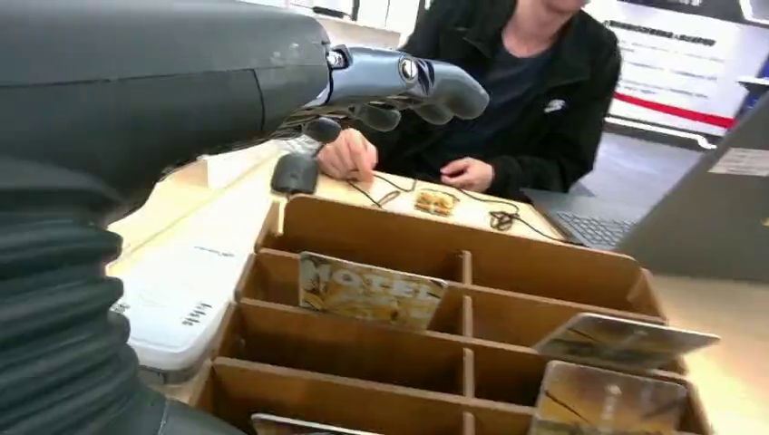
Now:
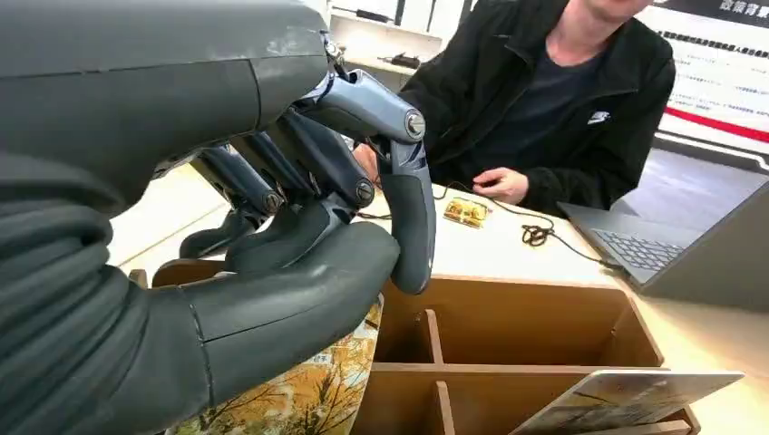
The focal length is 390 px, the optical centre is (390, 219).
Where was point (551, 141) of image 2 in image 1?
[512, 130]
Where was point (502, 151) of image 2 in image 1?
[466, 143]
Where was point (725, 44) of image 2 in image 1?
[664, 32]
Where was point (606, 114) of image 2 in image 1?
[561, 102]
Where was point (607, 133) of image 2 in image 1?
[562, 120]
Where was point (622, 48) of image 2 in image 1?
[573, 39]
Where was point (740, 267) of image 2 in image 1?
[684, 238]
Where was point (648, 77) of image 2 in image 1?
[598, 66]
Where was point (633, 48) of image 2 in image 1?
[582, 38]
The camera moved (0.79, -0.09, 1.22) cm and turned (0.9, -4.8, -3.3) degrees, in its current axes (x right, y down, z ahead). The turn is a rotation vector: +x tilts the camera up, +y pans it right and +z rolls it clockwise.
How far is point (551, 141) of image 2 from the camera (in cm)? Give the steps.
Match in image 1: (512, 130)
Lens distortion: small
With the camera's turn undone = (512, 130) rotated by (-0.9, 4.8, 3.3) degrees = (553, 142)
Shift in x = 553 - 551 = 2 px, too small to triangulate
Depth ~ 80.1 cm
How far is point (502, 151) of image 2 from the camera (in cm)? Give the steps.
Match in image 1: (466, 143)
Lens distortion: small
With the camera's turn undone = (466, 143) rotated by (-0.9, 4.8, 3.3) degrees = (504, 153)
Shift in x = 504 - 502 = 2 px, too small to triangulate
Depth ~ 82.7 cm
